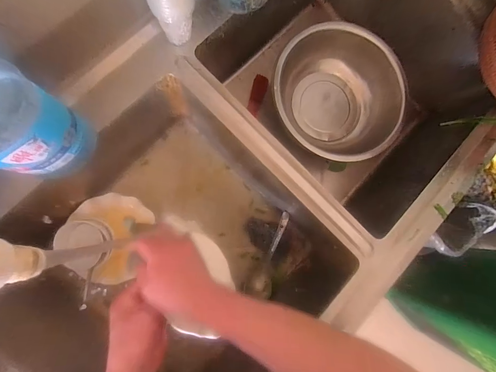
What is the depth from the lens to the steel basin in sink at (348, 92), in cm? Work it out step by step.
Edge pixels: (339, 20), (339, 162)
Physical span across the view ~ 37.0 cm
Span in the image = 162 - 20 = 142 px
Focal length ~ 260 px
Depth = focal length * physical span / span in the image = 260 * 37.0 / 142 = 67.7 cm
